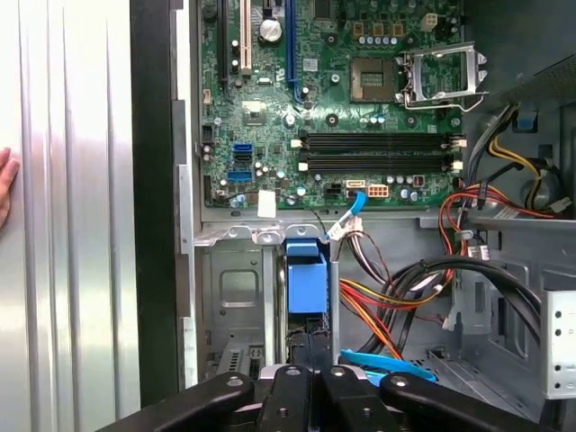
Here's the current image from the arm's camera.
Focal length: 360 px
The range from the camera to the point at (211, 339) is 350 millimetres.
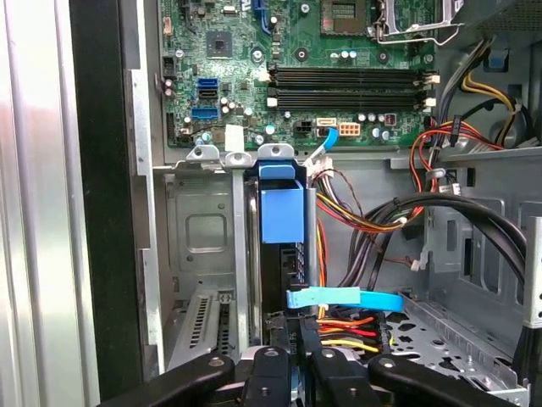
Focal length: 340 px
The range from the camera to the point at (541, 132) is 324 millimetres.
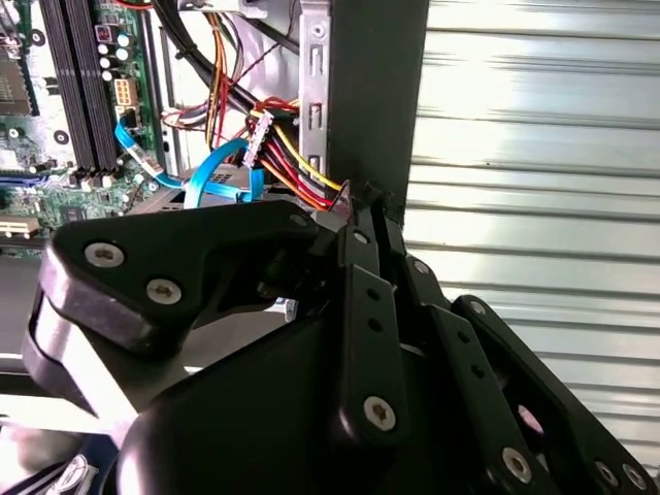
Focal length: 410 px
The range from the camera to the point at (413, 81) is 166 millimetres.
